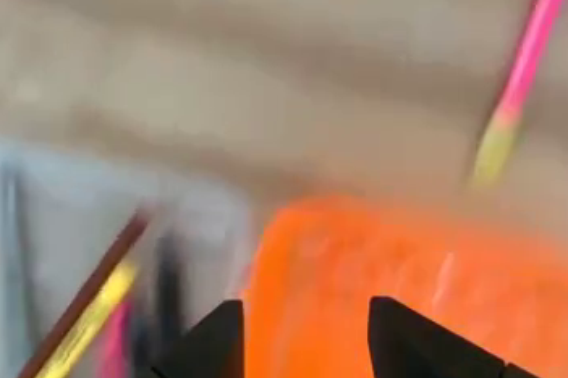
gripper pushed 15 cm where it points... still short of the yellow pencil at column 63, row 351? True or false?
false
Does the yellow pencil at column 63, row 351 appear on the left or right relative to the tool tip?
left
In the hand cam, gripper up or down to aim squarely at the yellow pencil at column 63, row 351?
down
